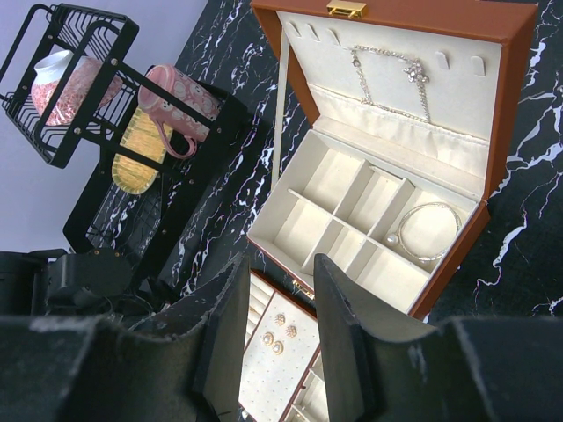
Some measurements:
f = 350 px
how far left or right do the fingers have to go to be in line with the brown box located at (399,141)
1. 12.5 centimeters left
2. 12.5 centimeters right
2
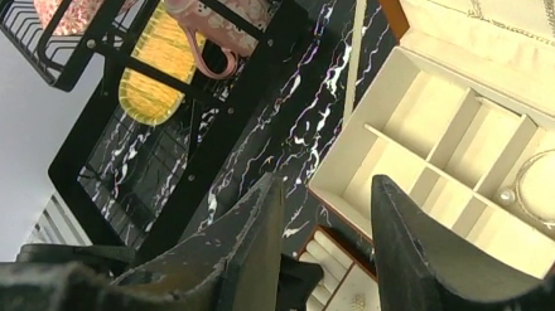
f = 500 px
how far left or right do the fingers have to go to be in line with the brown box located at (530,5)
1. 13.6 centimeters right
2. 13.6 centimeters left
1
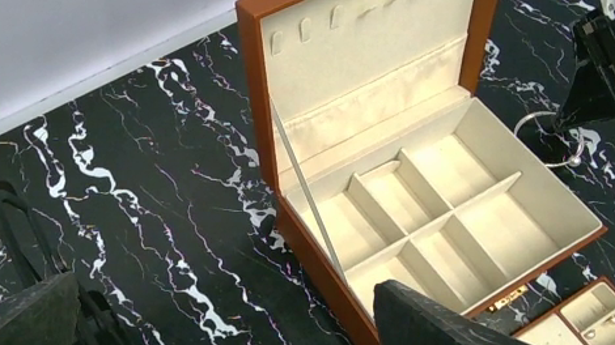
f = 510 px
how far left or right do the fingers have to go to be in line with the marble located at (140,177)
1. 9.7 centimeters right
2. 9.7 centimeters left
2
